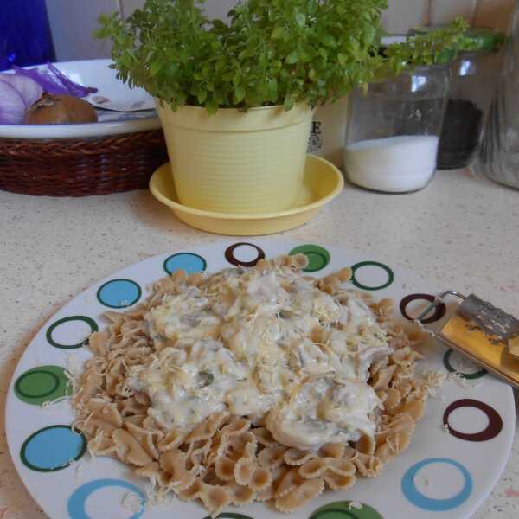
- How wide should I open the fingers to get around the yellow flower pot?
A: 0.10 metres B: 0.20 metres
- A
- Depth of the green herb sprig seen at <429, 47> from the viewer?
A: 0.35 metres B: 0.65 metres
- B
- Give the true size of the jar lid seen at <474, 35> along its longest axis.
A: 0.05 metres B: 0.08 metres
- B
